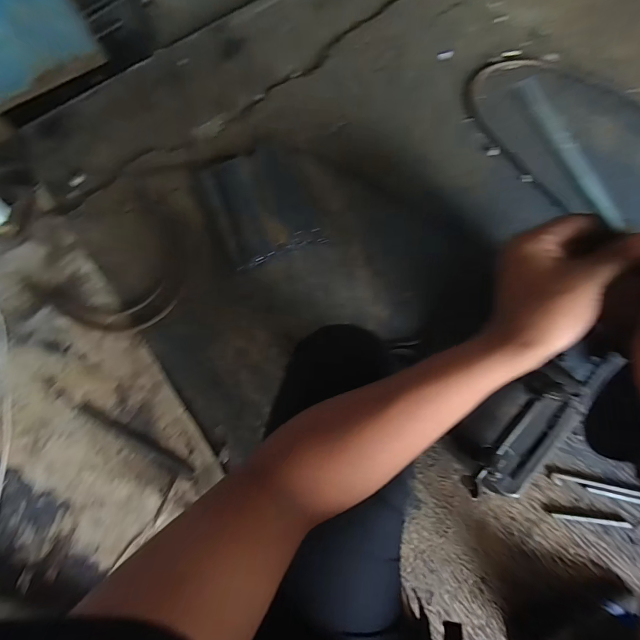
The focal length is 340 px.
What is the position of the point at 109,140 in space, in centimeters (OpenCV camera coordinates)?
(-58.8, -50.4, 95.1)

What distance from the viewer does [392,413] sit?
258 millimetres

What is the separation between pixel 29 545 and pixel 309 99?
1275mm

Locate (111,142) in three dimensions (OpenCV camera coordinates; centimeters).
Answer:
(-58.4, -49.6, 95.0)

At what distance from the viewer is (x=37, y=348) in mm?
797

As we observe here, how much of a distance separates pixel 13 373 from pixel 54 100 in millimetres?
807

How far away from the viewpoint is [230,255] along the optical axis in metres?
0.826

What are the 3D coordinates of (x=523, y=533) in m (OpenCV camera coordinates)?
(0.412, 0.432, 0.687)

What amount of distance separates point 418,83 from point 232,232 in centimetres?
71.4

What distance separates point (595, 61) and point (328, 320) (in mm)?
1276

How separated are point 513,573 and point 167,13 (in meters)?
1.865

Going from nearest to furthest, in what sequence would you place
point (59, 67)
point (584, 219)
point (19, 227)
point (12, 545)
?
point (584, 219), point (12, 545), point (19, 227), point (59, 67)

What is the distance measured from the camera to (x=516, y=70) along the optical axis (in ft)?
3.302

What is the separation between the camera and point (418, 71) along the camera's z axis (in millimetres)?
1017

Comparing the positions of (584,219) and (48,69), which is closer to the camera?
(584,219)

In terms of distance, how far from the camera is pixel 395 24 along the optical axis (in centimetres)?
105.9

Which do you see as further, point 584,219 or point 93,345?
point 93,345

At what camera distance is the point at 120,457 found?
0.747 m

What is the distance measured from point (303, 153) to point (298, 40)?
1.551 feet

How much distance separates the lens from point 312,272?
0.842 m

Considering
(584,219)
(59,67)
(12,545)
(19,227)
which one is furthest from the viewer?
(59,67)

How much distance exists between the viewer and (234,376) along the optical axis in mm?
794

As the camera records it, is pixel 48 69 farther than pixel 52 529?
Yes
